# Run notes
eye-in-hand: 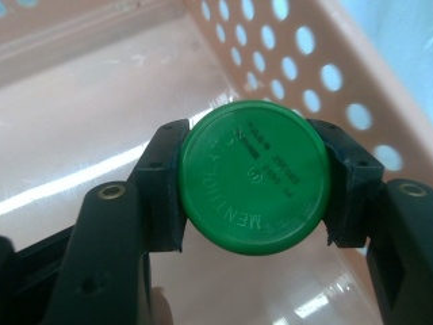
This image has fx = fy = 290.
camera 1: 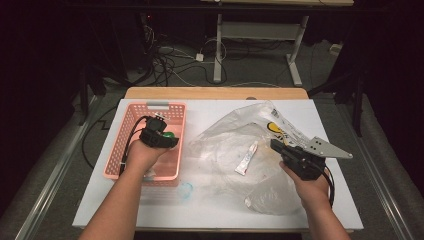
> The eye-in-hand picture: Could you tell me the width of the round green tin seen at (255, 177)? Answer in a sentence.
To fit around the round green tin seen at (255, 177), the fingers should spread 4.3cm.
